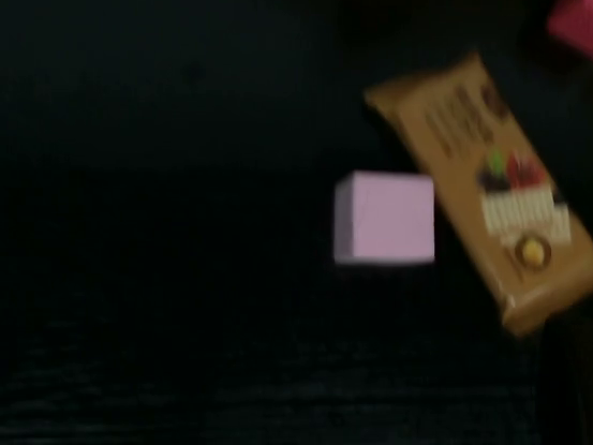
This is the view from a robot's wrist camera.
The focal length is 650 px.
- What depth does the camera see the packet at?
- 11.9 inches
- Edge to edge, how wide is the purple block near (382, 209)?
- 1.8 inches
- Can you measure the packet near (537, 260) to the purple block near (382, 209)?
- 3.3 inches
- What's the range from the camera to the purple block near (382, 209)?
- 10.8 inches
